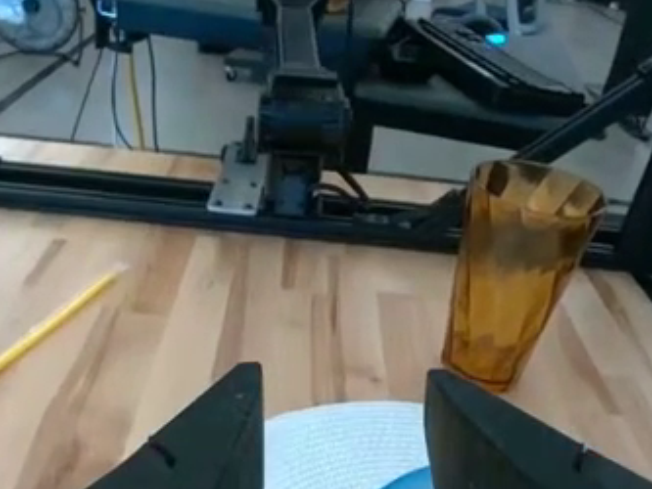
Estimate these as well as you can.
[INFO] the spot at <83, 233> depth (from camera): 602 mm
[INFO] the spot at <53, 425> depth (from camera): 395 mm
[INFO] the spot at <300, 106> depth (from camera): 568 mm
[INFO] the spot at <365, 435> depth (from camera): 422 mm
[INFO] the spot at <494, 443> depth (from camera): 78 mm
